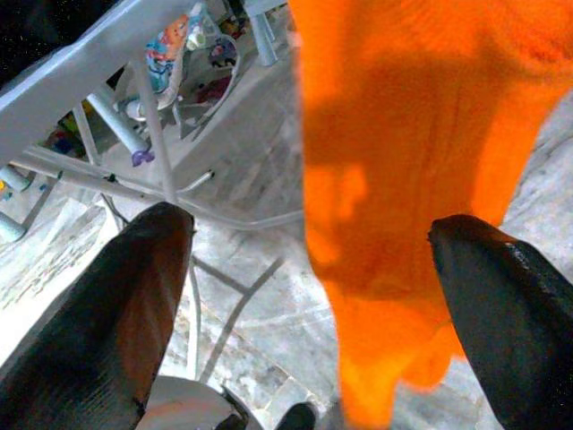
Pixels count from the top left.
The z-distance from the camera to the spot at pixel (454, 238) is 8.9 cm.
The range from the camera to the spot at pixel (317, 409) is 74.2 cm.
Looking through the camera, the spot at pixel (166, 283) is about 8.1 cm away.
